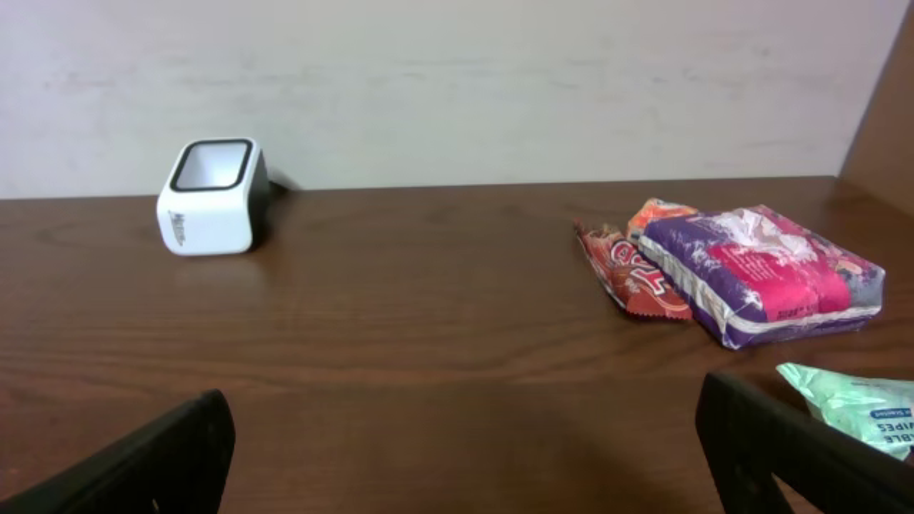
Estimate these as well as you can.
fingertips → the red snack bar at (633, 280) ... 319 mm
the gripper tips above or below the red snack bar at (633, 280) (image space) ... below
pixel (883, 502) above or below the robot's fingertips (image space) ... below
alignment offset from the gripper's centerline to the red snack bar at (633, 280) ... 145 mm right, 104 mm down
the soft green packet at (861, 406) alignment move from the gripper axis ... 223 mm right, 109 mm down
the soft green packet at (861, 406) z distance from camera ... 251 mm
